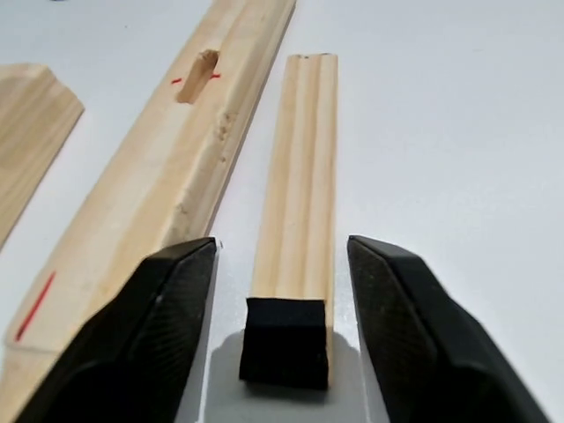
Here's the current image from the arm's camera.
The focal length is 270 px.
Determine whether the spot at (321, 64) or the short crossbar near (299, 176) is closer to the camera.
the short crossbar near (299, 176)
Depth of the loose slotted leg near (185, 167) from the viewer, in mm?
107 mm or so.
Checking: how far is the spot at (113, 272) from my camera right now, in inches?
Roughly 3.5 in from the viewpoint.
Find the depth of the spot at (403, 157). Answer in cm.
Estimated at 12.3 cm.
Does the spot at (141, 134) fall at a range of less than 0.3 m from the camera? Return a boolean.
true
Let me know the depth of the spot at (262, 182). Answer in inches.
Looks like 5.0 in.
